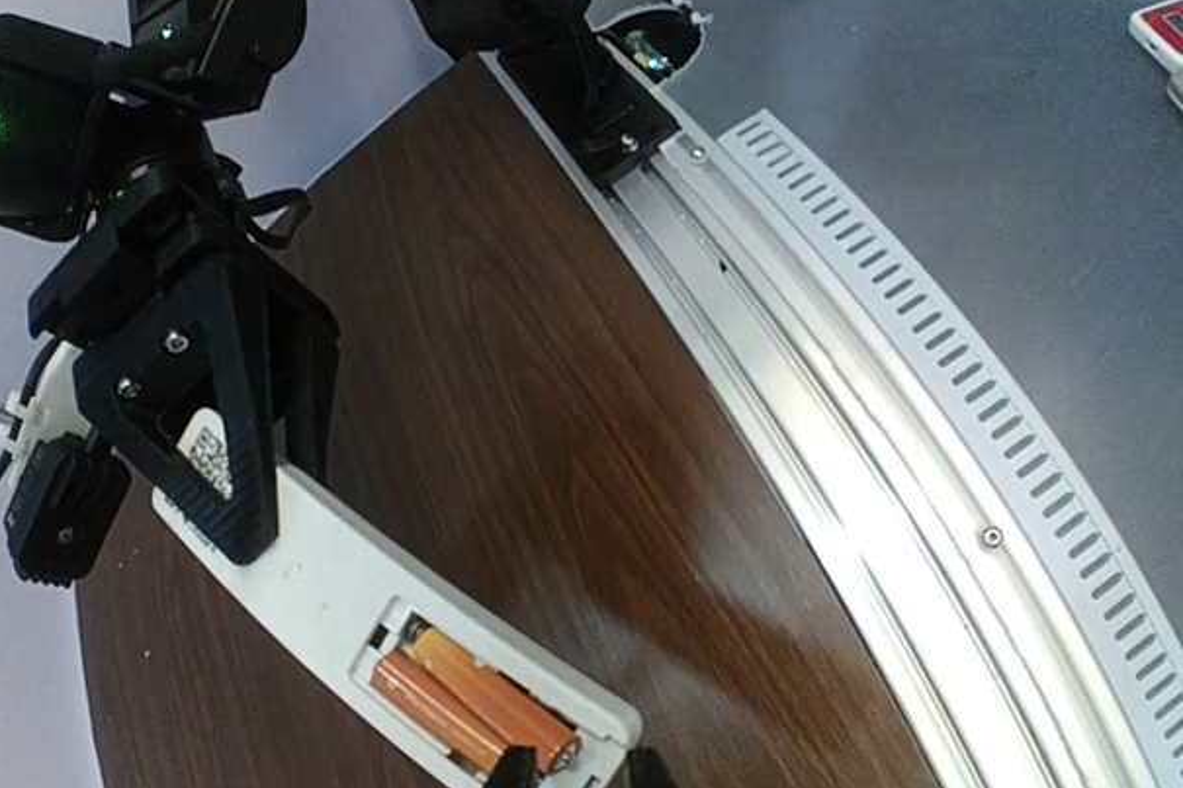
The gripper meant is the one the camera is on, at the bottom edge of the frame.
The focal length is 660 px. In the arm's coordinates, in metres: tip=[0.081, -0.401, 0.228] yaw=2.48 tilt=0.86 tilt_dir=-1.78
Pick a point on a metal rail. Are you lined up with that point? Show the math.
Metal rail: at (871, 395)
Going straight down, the gripper lands at: (793, 688)
Gap right in the picture ~ 0.048 m
Gap up in the picture ~ 0.135 m
Picture right, in the arm's axes = (cos(yaw), sin(yaw)) = (cos(2.48), sin(2.48)) = (-0.789, 0.614)
Picture up, in the arm's axes = (-sin(yaw), cos(yaw)) = (-0.614, -0.789)
Move = gap right * picture right + gap up * picture up = 0.048 * (-0.789, 0.614) + 0.135 * (-0.614, -0.789) = (-0.121, -0.077) m
New position = tip + move = (0.081, -0.401) + (-0.121, -0.077) = (-0.040, -0.478) m
Distance to move = sqrt((-0.121)**2 + (-0.077)**2) = 0.143 m
Lined up (within 0.02 m)? 0.143 >= 0.02, so no
